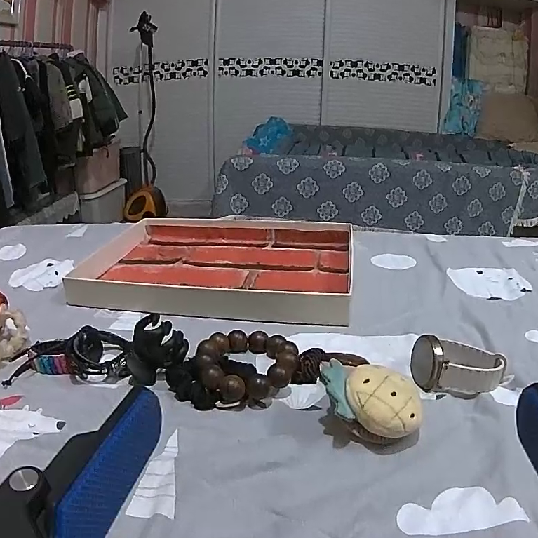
Suppose the lens faces north horizontally: is the watch at <441, 365> more to the west or east of the image centre? Format: JSON
Answer:
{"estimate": "east"}
If you guide a person facing the camera toward the watch at <441, 365> by clock directions, with 12 straight ahead, is it closer to 3 o'clock or 9 o'clock? Format: JSON
Answer:
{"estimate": "9 o'clock"}
